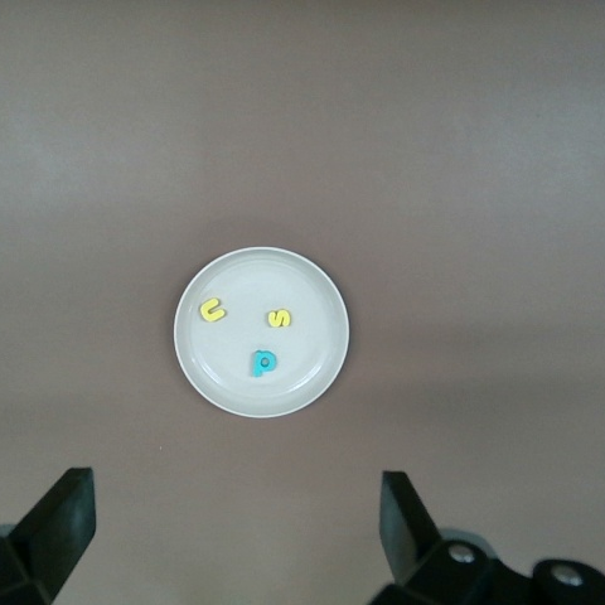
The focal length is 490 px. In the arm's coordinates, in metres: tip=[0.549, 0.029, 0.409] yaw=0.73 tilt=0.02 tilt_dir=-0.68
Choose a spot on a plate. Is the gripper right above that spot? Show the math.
Plate: at (261, 328)
Spot straight below the gripper: (260, 308)
Error right in the picture ≈ 0.002 m
Error up in the picture ≈ -0.023 m
Picture right, in the arm's axes = (cos(yaw), sin(yaw)) = (cos(0.73), sin(0.73)) = (0.745, 0.667)
Picture up, in the arm's axes = (-sin(yaw), cos(yaw)) = (-0.667, 0.745)
Move = error right × picture right + error up × picture up = 0.002 × (0.745, 0.667) + (-0.023) × (-0.667, 0.745) = (0.017, -0.016) m
Goal = tip + move = (0.549, 0.029) + (0.017, -0.016) = (0.566, 0.013) m
Length of the move = √(0.017² + (-0.016)²) = 0.023 m
Lined up (within 0.02 m)? 0.023 ≥ 0.02, so no
